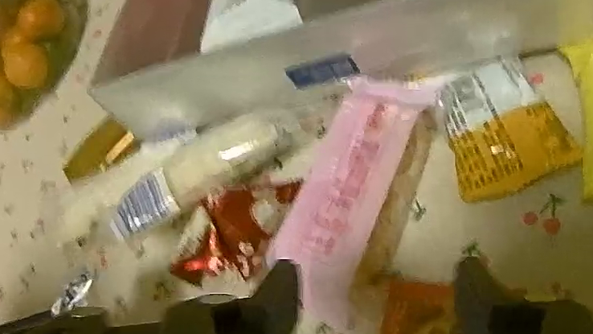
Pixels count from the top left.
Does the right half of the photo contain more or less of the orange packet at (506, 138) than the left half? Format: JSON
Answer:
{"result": "more"}
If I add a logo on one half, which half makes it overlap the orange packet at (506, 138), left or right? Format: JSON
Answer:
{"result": "right"}
